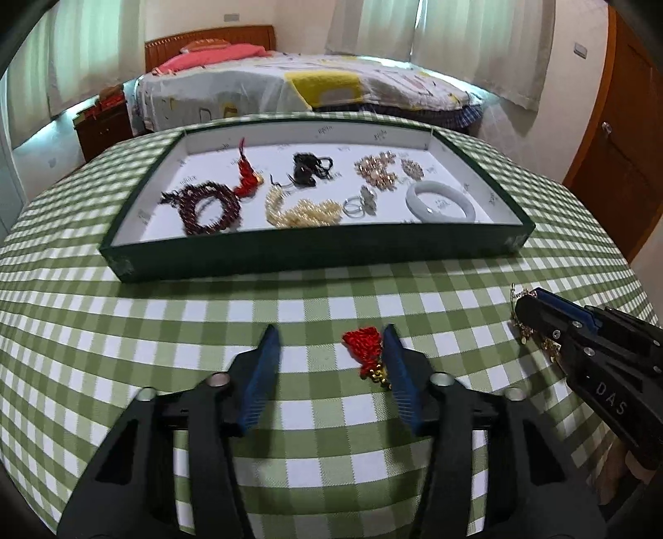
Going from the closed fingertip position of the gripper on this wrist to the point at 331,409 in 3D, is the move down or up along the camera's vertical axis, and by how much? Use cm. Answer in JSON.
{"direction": "down", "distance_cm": 3.0}

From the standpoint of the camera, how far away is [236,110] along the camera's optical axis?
52.6 centimetres

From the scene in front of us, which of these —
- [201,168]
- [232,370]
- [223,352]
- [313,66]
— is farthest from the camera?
[313,66]

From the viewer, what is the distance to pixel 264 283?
14.8 cm

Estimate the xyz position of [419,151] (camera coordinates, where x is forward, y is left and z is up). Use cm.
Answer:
(30.5, -11.8, 15.5)

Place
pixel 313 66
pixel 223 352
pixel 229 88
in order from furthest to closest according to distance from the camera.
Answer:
pixel 313 66 → pixel 229 88 → pixel 223 352

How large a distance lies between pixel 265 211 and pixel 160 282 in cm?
9.2

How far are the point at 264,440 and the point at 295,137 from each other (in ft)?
0.977

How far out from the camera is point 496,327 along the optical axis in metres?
0.139

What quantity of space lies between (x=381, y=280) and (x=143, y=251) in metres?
0.145

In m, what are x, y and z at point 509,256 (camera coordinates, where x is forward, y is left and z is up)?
(0.186, -0.157, 0.010)

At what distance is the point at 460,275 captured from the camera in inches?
6.51

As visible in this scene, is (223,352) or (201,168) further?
(201,168)

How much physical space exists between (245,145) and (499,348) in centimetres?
31.9

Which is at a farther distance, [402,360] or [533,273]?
[533,273]

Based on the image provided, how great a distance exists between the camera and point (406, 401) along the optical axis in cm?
7.5

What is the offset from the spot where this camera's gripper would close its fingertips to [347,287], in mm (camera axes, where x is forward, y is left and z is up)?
(20, -10, 23)

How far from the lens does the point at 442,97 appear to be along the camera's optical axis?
878 millimetres

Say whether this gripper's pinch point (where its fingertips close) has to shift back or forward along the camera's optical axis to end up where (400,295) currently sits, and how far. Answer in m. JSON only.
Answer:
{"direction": "forward", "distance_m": 0.020}

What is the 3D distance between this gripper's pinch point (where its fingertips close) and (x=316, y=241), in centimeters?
5.0

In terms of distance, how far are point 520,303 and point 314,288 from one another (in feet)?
0.431

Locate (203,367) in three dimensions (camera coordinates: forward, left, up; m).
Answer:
(0.110, 0.064, -0.050)

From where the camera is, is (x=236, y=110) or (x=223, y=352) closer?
(x=223, y=352)

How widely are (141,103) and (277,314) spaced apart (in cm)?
206.6

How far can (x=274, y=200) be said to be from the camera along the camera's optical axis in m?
0.190

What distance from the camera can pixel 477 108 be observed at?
1105mm

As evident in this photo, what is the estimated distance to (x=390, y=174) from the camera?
231mm
